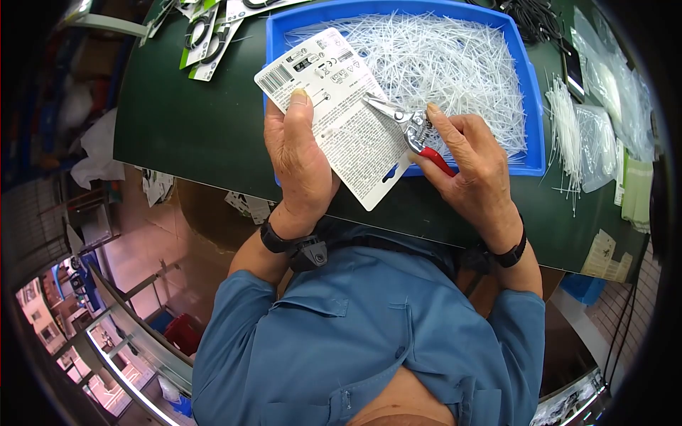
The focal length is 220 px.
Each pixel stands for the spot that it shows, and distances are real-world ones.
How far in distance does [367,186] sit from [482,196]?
12.2cm

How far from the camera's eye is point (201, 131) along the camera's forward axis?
34.6 centimetres

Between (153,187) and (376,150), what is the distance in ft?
4.000

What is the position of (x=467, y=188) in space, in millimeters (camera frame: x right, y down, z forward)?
(132, -22, 188)

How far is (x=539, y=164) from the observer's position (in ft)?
0.721

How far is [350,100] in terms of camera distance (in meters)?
0.192

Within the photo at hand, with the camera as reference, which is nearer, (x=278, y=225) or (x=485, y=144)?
(x=485, y=144)

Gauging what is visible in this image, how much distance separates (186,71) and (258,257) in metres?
0.423

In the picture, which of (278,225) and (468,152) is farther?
(278,225)

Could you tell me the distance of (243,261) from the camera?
307 mm

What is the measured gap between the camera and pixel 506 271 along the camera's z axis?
241 millimetres

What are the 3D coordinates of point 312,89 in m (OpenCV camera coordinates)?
(-0.020, -0.108, 0.175)

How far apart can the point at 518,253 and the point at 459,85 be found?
24.2 centimetres

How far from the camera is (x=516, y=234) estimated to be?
204 millimetres

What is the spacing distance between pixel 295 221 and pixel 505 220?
9.47 inches

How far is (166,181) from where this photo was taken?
2.823 feet

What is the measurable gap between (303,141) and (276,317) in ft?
0.593

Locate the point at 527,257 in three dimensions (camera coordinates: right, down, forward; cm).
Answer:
(27.4, 6.8, 21.3)

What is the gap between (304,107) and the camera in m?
0.164

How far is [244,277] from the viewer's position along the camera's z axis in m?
0.289

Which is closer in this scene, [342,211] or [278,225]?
[278,225]
